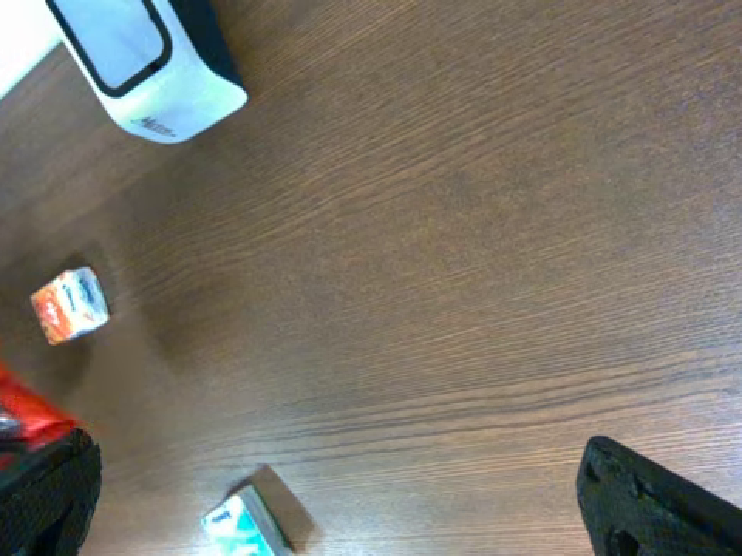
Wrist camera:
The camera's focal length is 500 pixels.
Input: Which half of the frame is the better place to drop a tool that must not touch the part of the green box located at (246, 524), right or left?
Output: Right.
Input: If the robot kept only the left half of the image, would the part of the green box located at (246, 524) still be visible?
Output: Yes.
